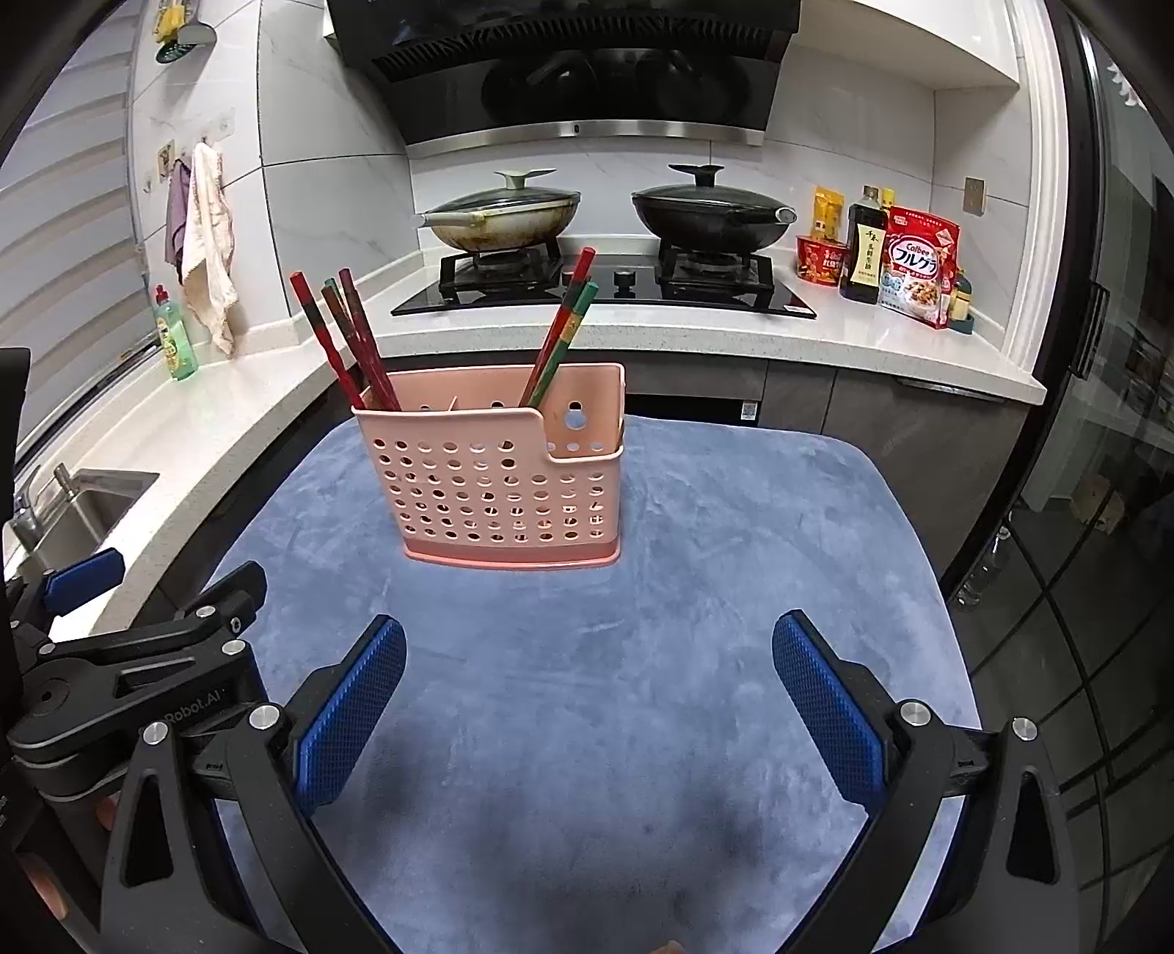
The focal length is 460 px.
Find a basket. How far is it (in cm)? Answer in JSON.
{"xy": [486, 481], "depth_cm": 30.8}
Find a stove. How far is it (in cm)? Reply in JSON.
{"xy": [523, 276], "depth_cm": 83.1}
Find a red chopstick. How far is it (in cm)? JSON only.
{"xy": [315, 319], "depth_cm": 22.9}
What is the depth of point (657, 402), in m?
0.71
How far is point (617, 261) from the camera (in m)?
0.95
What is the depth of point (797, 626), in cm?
10.4
